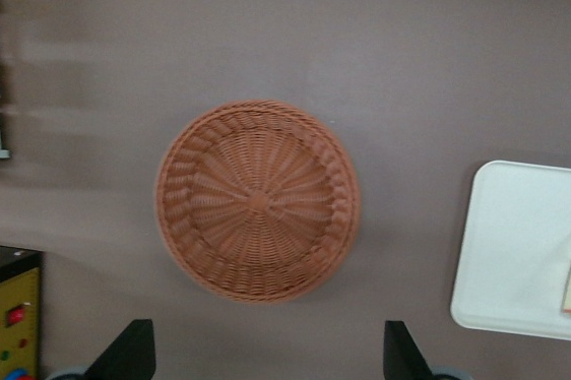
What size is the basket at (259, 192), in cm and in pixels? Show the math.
Real size ≈ 28.9 cm
Opposite edges: (156, 201), (359, 201)
Apparent size = 359 − 156 = 203 px
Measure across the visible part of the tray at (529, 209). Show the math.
Real size ≈ 26.7 cm
Opposite edges: (536, 336), (556, 167)
Apparent size = √((556 − 536)² + (336 − 167)²) = 170 px
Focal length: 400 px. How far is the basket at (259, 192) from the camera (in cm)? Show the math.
Depth = focal length × real size ÷ apparent size = 400 × 28.9 ÷ 203 = 56.9 cm
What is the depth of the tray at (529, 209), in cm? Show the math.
Depth = focal length × real size ÷ apparent size = 400 × 26.7 ÷ 170 = 62.8 cm
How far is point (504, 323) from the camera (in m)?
0.621
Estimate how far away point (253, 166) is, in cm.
59.4
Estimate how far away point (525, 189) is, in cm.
59.0
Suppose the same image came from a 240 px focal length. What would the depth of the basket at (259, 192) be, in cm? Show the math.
Depth = focal length × real size ÷ apparent size = 240 × 28.9 ÷ 203 = 34.2 cm
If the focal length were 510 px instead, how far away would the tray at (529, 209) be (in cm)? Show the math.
Depth = focal length × real size ÷ apparent size = 510 × 26.7 ÷ 170 = 80.1 cm
